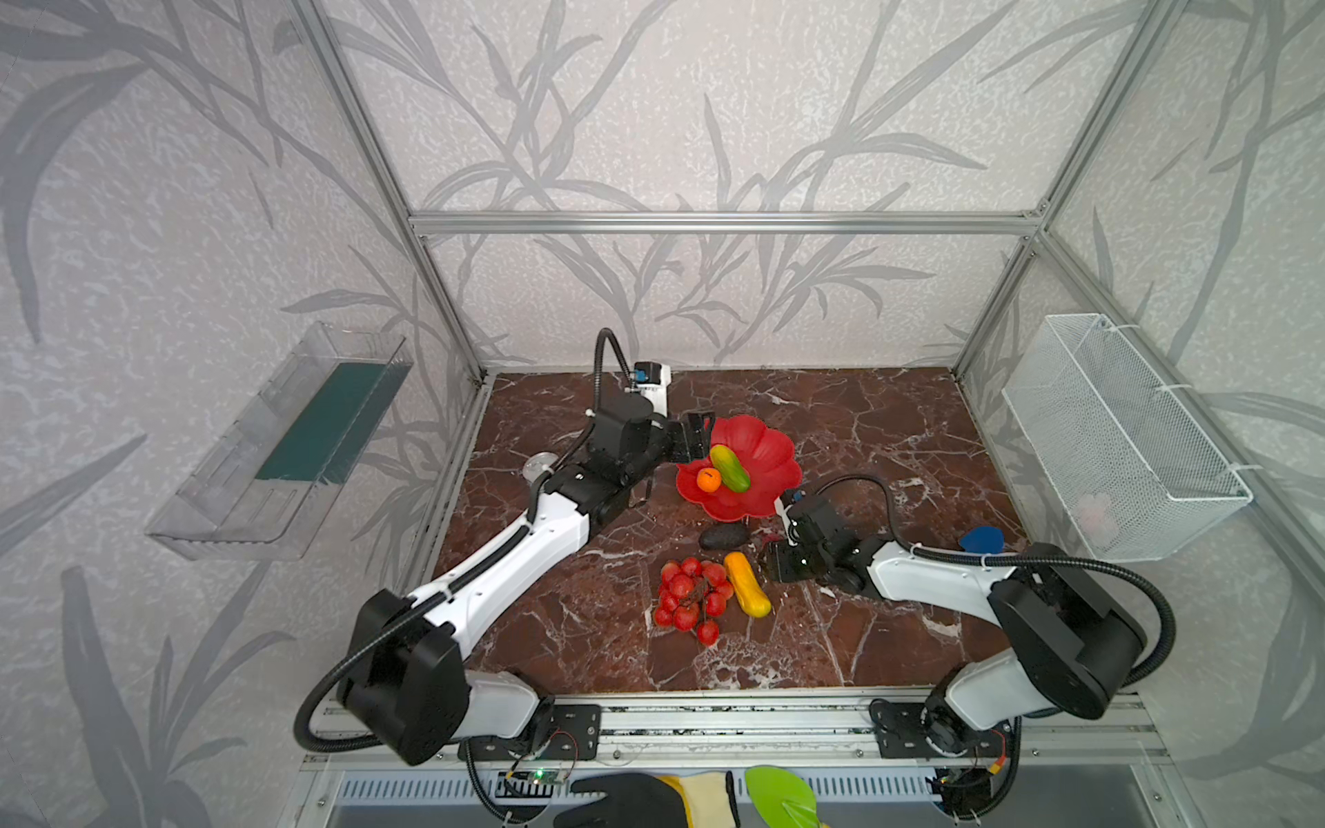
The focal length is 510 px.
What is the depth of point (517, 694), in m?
0.611
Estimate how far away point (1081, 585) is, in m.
0.475
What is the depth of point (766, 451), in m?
1.077
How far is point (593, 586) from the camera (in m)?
0.901
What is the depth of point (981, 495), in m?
1.026
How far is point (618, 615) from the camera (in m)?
0.871
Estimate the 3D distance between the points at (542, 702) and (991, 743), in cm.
64.5
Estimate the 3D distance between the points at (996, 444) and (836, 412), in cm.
36.9
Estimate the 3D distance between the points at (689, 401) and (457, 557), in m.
0.574
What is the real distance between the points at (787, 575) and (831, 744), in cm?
24.3
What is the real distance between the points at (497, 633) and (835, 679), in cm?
55.9
